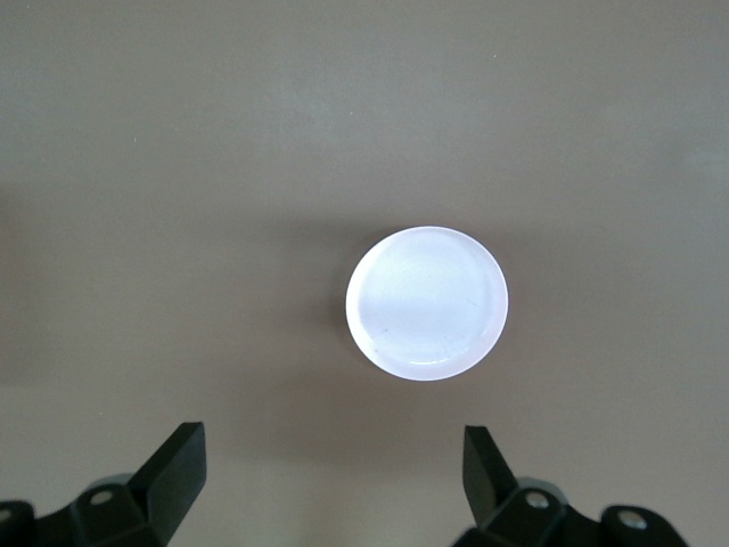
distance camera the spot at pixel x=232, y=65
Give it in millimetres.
467 mm.
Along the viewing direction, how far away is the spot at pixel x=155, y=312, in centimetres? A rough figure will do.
53 cm.
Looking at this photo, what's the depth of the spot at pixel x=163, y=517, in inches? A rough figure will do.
5 in.
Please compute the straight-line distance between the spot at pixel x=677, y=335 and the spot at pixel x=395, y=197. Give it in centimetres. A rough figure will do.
38 cm.
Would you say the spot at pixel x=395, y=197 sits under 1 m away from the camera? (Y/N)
Y.
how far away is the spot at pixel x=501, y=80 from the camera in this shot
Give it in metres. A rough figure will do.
0.47 m.
